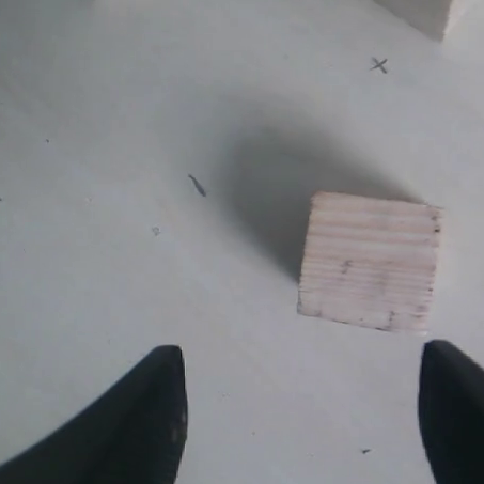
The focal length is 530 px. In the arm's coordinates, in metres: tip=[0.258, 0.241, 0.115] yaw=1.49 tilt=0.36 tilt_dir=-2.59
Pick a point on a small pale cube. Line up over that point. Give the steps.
Small pale cube: pixel (368, 272)
Spot straight below the gripper: (345, 309)
Gap right in the picture ≈ 0.009 m
Gap up in the picture ≈ 0.014 m
Picture right, in the arm's axes = (cos(yaw), sin(yaw)) = (cos(1.49), sin(1.49)) = (0.081, 0.997)
Picture up, in the arm's axes = (-sin(yaw), cos(yaw)) = (-0.997, 0.081)
Move = gap right × picture right + gap up × picture up = 0.009 × (0.081, 0.997) + 0.014 × (-0.997, 0.081) = (-0.013, 0.010) m
Target = tip + move = (0.258, 0.241) + (-0.013, 0.010) = (0.245, 0.251) m
Distance to move = √((-0.013)² + 0.010²) = 0.016 m
Lined up before moving (within 0.02 m)? 0.016 < 0.02, so yes
